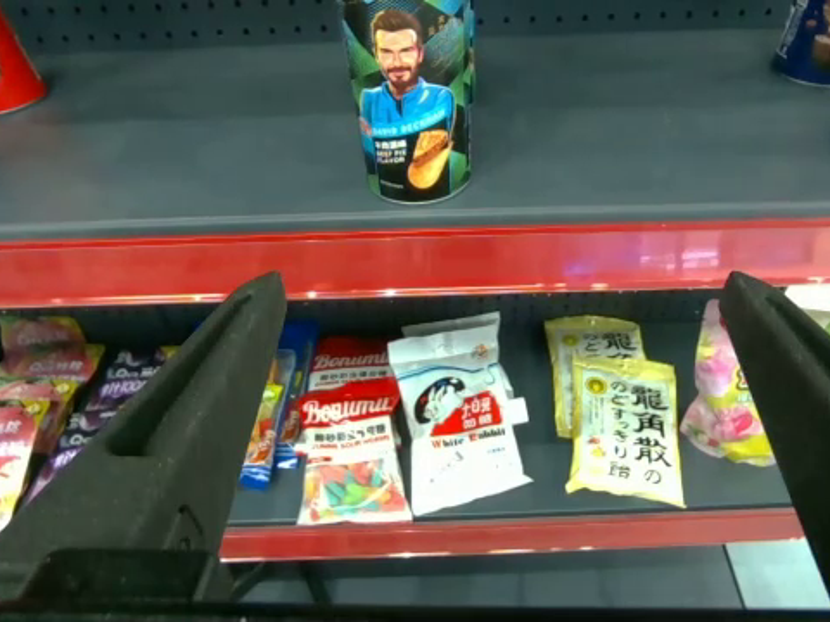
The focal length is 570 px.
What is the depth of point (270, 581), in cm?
96.2
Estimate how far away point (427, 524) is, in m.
0.641
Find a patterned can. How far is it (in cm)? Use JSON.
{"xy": [407, 35], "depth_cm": 27.3}
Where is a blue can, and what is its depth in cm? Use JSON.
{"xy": [829, 37], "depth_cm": 43.1}
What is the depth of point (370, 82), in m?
0.294
